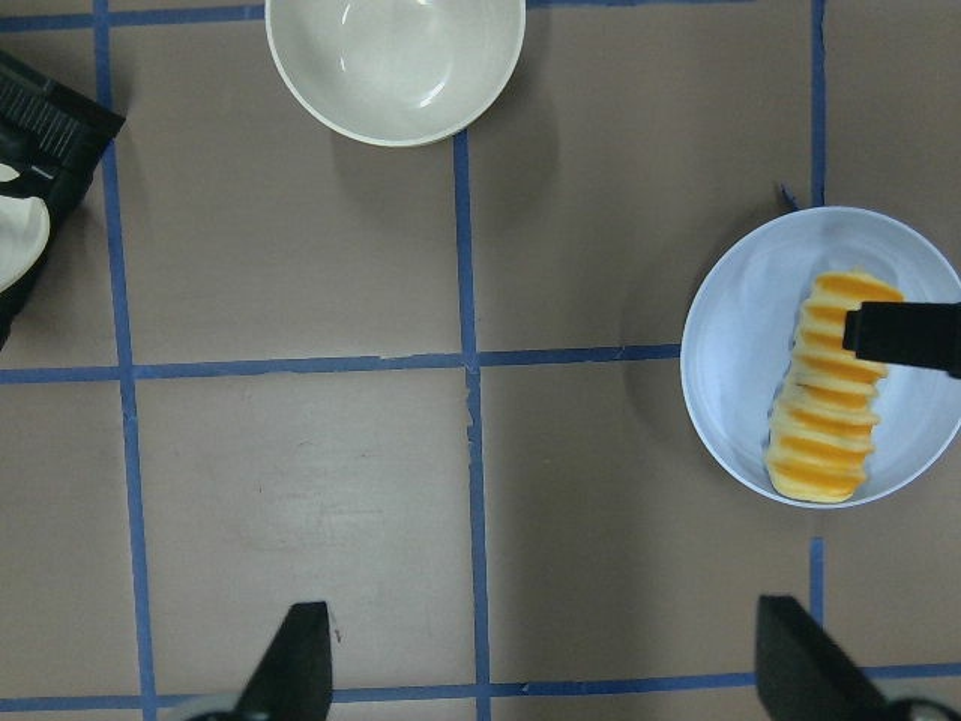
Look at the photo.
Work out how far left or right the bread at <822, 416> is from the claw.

20.1 centimetres to the right or so.

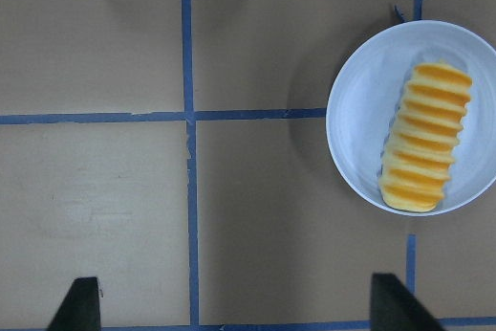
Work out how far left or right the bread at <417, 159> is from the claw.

20.2 centimetres to the right or so.

